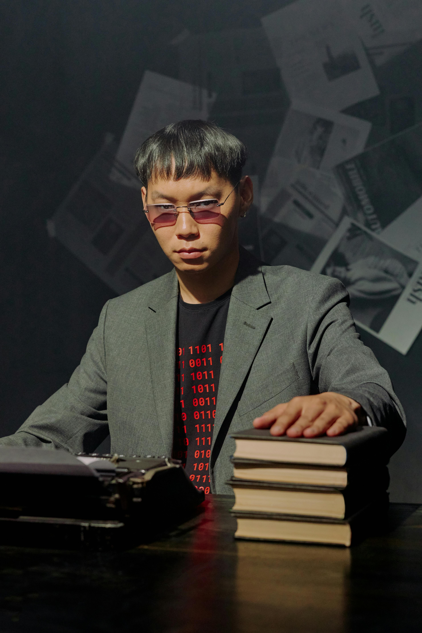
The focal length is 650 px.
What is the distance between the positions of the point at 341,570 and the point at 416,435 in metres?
2.21

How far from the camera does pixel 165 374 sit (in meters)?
1.58

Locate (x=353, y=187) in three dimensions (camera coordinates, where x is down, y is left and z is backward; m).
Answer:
(-0.56, -0.62, -2.87)

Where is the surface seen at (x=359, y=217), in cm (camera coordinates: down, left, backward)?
(-43, -65, -286)

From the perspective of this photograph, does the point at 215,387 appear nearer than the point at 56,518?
No

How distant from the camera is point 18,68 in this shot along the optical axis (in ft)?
10.7

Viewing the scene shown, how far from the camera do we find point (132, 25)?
10.3 ft

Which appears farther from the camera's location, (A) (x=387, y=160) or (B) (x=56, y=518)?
(A) (x=387, y=160)

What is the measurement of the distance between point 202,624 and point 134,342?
1.15 m

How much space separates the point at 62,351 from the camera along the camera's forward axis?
127 inches

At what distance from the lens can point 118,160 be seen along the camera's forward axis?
10.4 feet

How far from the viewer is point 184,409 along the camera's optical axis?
1.62 meters

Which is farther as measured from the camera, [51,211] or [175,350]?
[51,211]

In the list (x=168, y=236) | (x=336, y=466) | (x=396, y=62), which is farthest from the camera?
(x=396, y=62)

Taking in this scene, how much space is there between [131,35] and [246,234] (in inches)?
44.3

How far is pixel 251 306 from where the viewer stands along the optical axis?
1616 millimetres

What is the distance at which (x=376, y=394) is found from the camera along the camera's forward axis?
3.63ft

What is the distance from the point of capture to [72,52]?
324cm

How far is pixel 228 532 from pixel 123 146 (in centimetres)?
260

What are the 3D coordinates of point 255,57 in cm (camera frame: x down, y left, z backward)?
(-117, -20, -296)

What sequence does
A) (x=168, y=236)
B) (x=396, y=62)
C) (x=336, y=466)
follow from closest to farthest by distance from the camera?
(x=336, y=466) < (x=168, y=236) < (x=396, y=62)

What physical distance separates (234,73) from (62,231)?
3.70ft

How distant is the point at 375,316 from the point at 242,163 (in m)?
1.41
